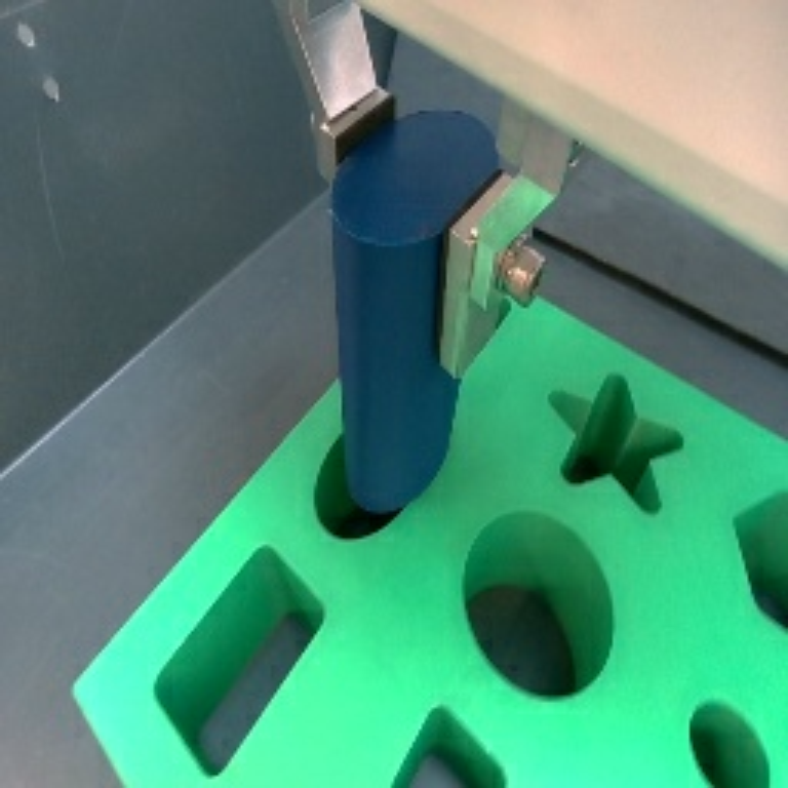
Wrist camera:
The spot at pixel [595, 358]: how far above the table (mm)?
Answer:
Its height is 48 mm.
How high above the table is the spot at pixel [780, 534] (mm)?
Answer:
Its height is 30 mm.
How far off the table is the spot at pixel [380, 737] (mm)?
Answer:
Its height is 48 mm.
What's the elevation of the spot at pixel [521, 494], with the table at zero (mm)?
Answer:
Its height is 48 mm.
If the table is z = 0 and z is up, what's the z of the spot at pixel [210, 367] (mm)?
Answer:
Its height is 0 mm.
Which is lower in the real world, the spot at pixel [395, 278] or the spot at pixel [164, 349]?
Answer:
The spot at pixel [164, 349] is lower.
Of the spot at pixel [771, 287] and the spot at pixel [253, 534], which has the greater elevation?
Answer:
It's the spot at pixel [253, 534].
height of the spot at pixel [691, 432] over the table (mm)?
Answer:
Its height is 48 mm.
